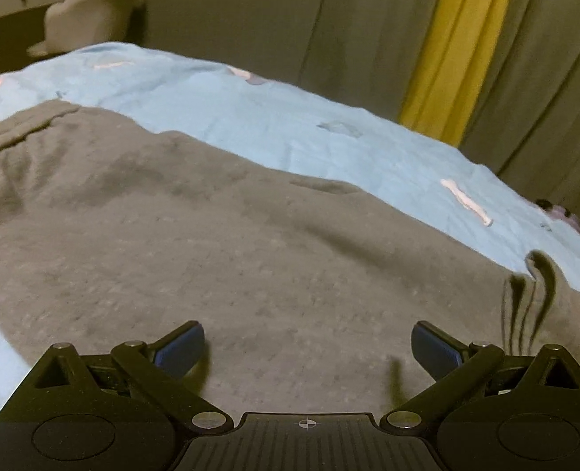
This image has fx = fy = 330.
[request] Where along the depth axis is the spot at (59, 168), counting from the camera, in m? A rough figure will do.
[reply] 0.21 m
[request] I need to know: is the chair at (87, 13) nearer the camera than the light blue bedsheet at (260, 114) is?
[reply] no
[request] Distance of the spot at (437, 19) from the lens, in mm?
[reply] 828 mm
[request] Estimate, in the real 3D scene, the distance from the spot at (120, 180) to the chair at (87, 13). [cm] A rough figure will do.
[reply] 121 cm
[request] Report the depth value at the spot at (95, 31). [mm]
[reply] 968 mm
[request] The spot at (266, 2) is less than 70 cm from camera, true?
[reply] no
